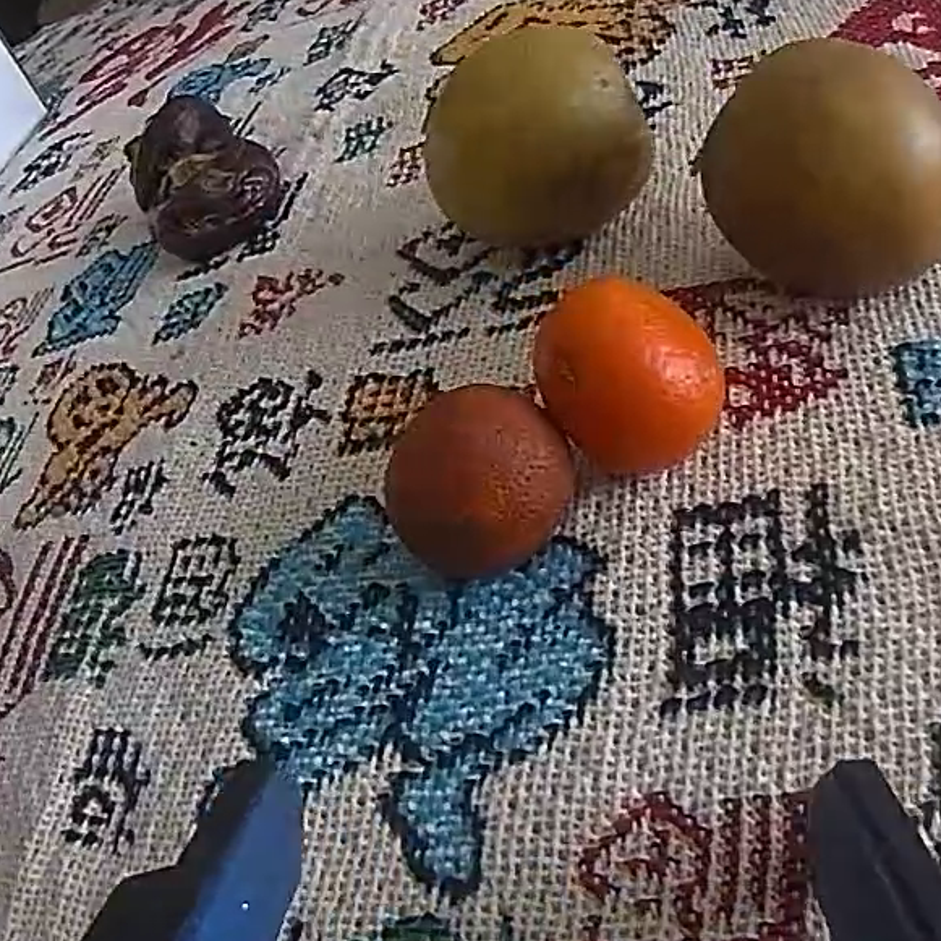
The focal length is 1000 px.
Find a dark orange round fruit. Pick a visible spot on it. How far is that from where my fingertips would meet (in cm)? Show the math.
Where the fingertips would meet: pixel (556, 796), depth ≈ 12.9 cm
Dark orange round fruit: pixel (485, 470), depth ≈ 15.2 cm
Ahead = object depth - fingertip depth = 15.2 - 12.9 = 2.3 cm
Right of the fingertips ≈ -1.1 cm
Down from the fingertips ≈ -4.4 cm
Distance = √(ahead² + right² + down²) = √(2.3² + (-1.1)² + (-4.4)²) = 5.1 cm
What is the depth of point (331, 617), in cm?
17.5
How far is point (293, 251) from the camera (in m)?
0.262
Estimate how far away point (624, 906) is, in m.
0.127
